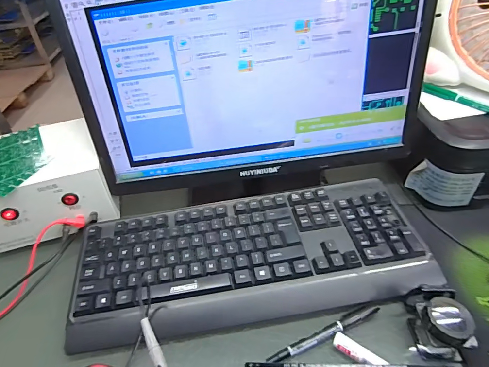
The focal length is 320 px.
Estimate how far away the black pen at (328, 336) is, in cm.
34.2
